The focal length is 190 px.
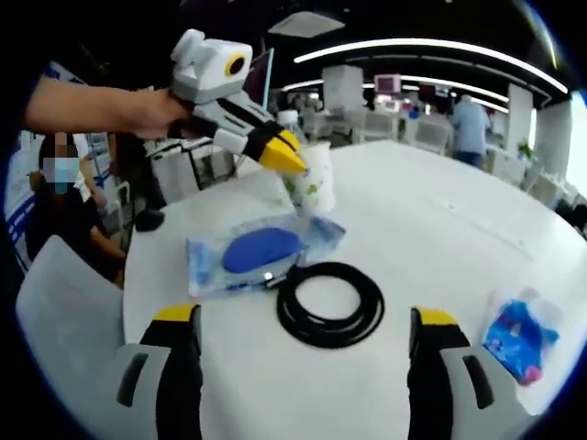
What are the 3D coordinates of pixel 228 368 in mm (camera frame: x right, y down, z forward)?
(-67, 135, 133)

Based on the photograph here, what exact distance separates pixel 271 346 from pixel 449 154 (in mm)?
2737

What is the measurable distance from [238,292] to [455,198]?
1.643ft

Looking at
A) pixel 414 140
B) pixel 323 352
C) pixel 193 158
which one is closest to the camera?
pixel 323 352

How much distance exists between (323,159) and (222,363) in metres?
0.234

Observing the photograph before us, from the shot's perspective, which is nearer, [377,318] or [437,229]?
[377,318]

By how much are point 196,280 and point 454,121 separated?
2.764 metres

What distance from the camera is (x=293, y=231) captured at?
293mm

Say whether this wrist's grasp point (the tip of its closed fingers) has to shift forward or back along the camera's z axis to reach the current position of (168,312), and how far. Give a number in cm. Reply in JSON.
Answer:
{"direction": "back", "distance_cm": 4.5}

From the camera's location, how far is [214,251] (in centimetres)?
26.1

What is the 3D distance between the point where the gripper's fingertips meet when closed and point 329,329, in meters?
0.057

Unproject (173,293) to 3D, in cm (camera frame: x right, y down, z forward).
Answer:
(-17.0, 9.4, 20.6)

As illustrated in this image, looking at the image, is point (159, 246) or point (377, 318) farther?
point (159, 246)

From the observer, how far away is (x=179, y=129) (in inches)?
6.79

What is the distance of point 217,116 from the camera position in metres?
0.156

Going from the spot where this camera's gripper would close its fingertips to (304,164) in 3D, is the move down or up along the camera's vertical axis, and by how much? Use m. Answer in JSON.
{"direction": "up", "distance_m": 0.117}

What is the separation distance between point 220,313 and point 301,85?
5.724 metres

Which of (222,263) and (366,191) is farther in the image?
(366,191)

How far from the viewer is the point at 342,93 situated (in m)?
4.271

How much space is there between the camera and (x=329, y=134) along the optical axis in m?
3.225

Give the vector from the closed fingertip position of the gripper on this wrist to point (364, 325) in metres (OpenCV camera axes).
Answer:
(0.048, 0.041, 0.031)

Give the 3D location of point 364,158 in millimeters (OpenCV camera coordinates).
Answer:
(223, -231, 637)

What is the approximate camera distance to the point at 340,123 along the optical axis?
2.964 m

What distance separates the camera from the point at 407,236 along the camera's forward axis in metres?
0.273

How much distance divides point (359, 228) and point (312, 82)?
559.9cm

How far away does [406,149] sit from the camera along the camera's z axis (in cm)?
76.8

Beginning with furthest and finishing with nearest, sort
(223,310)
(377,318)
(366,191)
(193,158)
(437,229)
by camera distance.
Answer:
(193,158), (366,191), (437,229), (223,310), (377,318)
